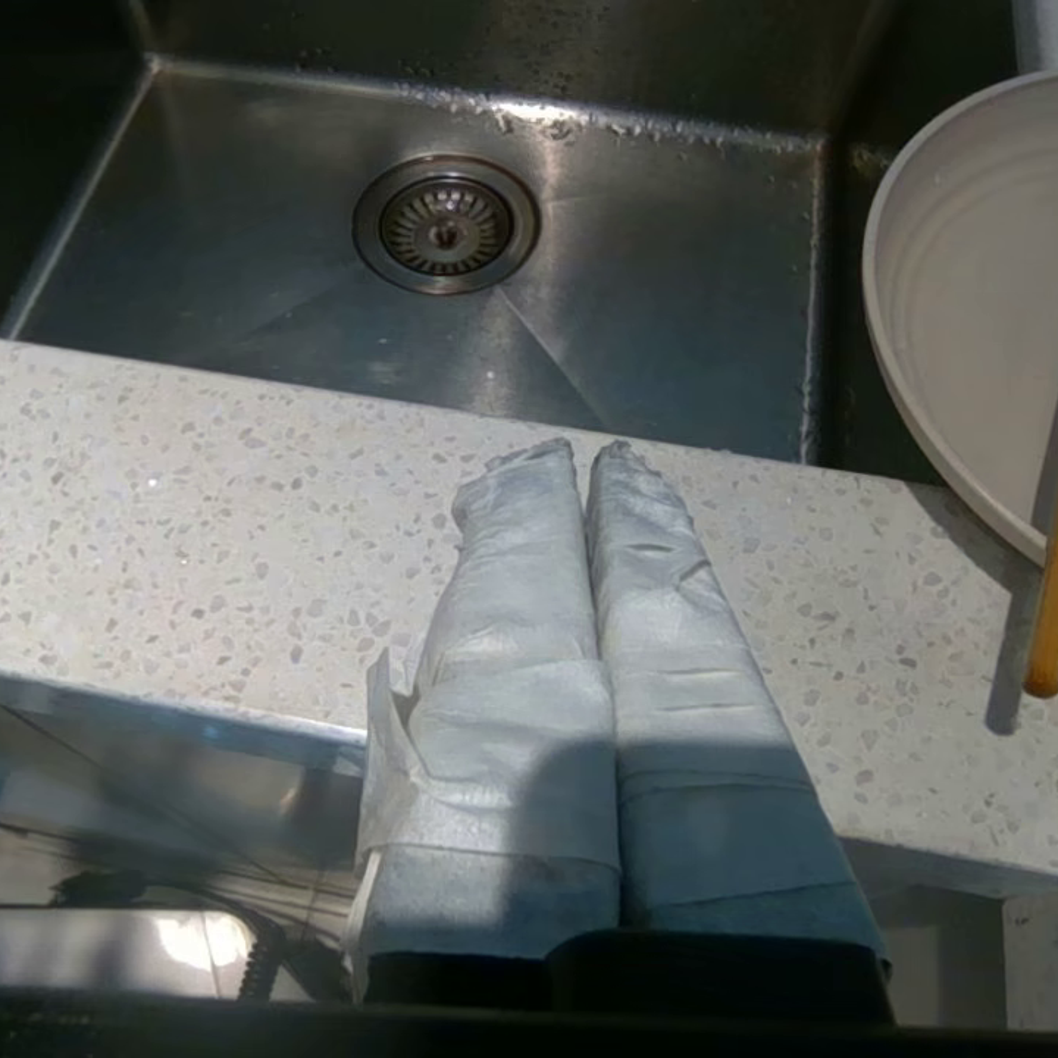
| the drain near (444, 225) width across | 117 millimetres. |
